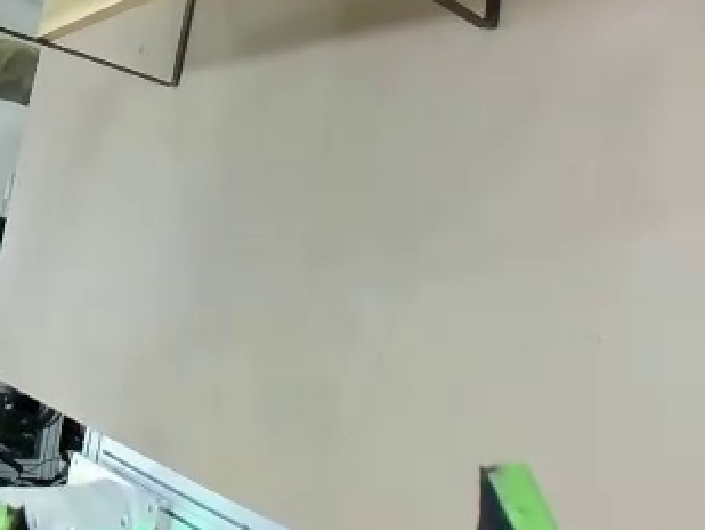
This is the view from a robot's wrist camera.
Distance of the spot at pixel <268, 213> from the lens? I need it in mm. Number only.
683
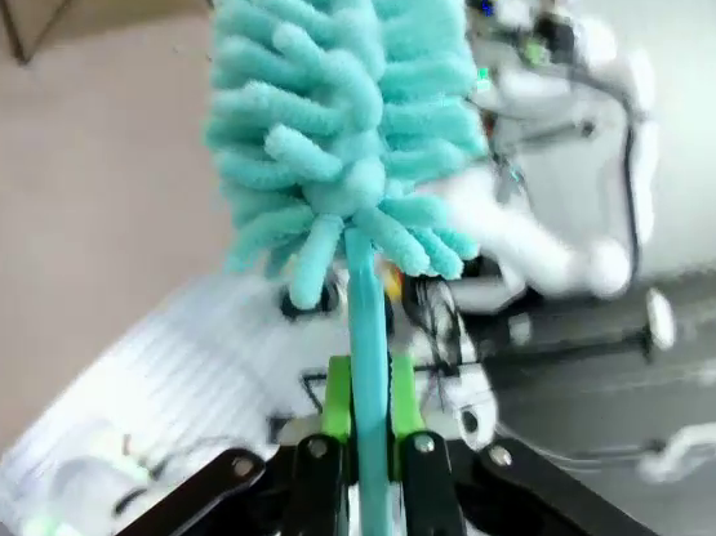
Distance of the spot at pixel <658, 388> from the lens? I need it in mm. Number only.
2498
